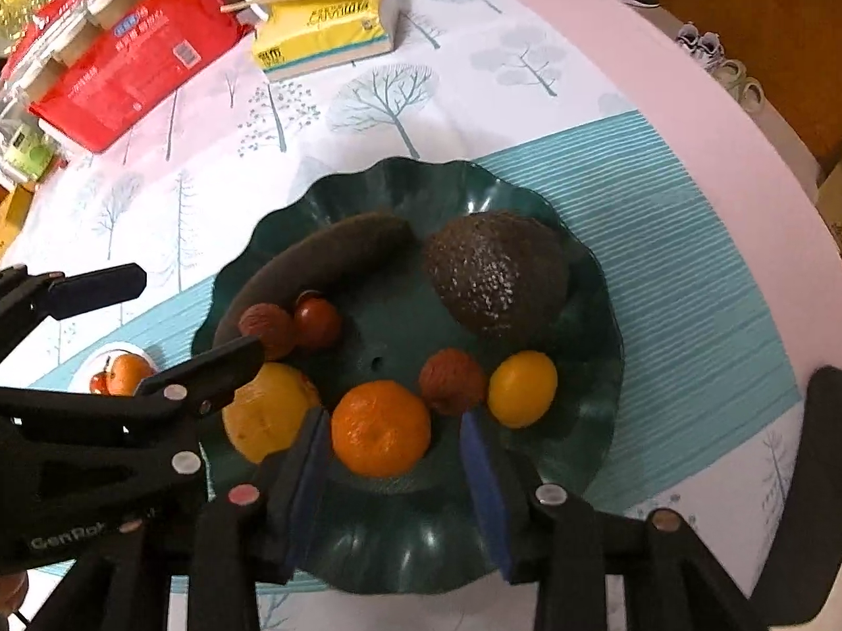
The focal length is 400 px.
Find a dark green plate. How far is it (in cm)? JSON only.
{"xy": [406, 533], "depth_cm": 17.5}
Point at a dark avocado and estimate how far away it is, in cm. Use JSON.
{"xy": [498, 268], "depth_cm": 16.3}
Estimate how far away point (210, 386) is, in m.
0.114
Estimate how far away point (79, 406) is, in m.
0.081
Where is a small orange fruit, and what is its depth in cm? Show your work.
Pixel: (380, 426)
Endpoints: (376, 381), (385, 477)
Span in the image = √((385 − 376)² + (477 − 381)²) = 96 px
True span ≈ 4.4 cm
Depth = focal length × true span ÷ span in the image = 400 × 4.4 ÷ 96 = 18.3 cm
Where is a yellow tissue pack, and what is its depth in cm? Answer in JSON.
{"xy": [347, 25], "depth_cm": 28.5}
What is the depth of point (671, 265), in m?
0.191
